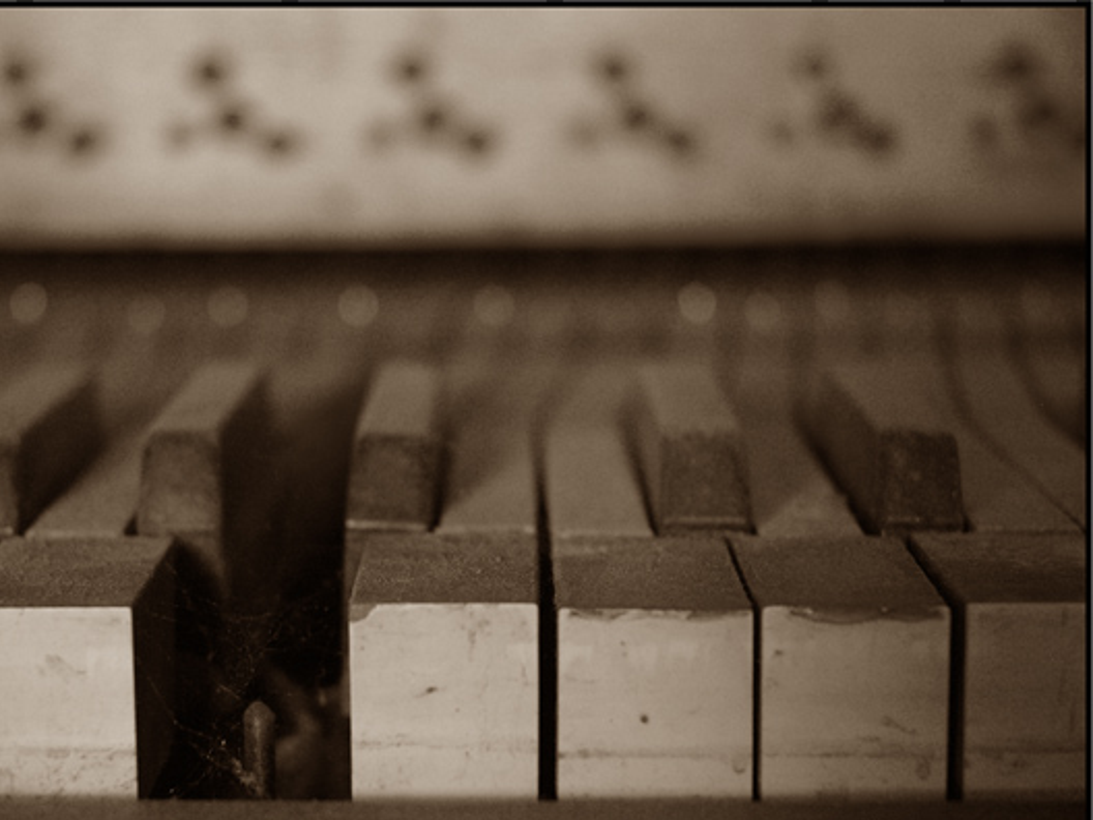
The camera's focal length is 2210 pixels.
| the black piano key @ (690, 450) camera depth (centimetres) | 30.0 |
